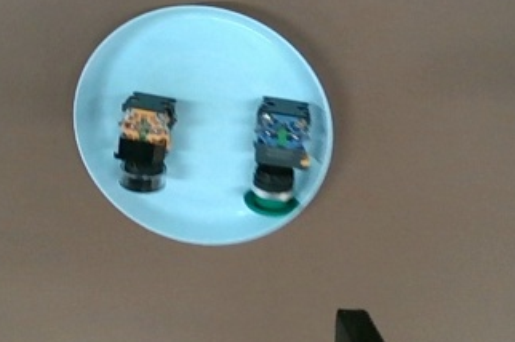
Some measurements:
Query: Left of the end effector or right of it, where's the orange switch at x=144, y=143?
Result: Left
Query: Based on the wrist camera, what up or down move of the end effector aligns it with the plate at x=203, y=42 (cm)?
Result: Up: 7.2 centimetres
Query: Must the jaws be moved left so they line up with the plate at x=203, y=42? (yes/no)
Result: No
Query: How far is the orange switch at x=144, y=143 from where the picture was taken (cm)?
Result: 43.5 centimetres
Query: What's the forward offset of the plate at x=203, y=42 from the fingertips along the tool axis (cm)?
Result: 27.3 centimetres
